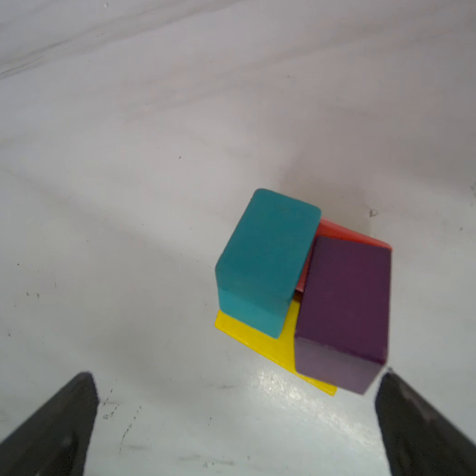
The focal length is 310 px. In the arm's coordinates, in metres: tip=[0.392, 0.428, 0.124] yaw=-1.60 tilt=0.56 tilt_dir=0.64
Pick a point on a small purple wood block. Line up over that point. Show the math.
Small purple wood block: pixel (341, 335)
Spot straight below the gripper: (267, 334)
Error right in the image ≈ 0.032 m
Error up in the image ≈ 0.011 m
Image right, in the arm's axes = (cos(yaw), sin(yaw)) = (cos(-1.60), sin(-1.60)) = (-0.029, -1.000)
Image up, in the arm's axes = (-sin(yaw), cos(yaw)) = (1.000, -0.029)
Move = error right × image right + error up × image up = 0.032 × (-0.029, -1.000) + 0.011 × (1.000, -0.029) = (0.010, -0.032) m
Target = tip + move = (0.392, 0.428) + (0.010, -0.032) = (0.402, 0.396) m
Length of the move = √(0.010² + (-0.032)²) = 0.034 m
Already lined up (within 0.02 m)? 0.034 ≥ 0.02, so no
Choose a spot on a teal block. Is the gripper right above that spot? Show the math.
Teal block: pixel (259, 268)
Spot straight below the gripper: (267, 334)
Error right in the image ≈ 0.002 m
Error up in the image ≈ 0.030 m
Image right, in the arm's axes = (cos(yaw), sin(yaw)) = (cos(-1.60), sin(-1.60)) = (-0.029, -1.000)
Image up, in the arm's axes = (-sin(yaw), cos(yaw)) = (1.000, -0.029)
Move = error right × image right + error up × image up = 0.002 × (-0.029, -1.000) + 0.030 × (1.000, -0.029) = (0.030, -0.003) m
Target = tip + move = (0.392, 0.428) + (0.030, -0.003) = (0.422, 0.425) m
Length of the move = √(0.030² + (-0.003)²) = 0.030 m
Lined up (within 0.02 m)? 0.030 ≥ 0.02, so no
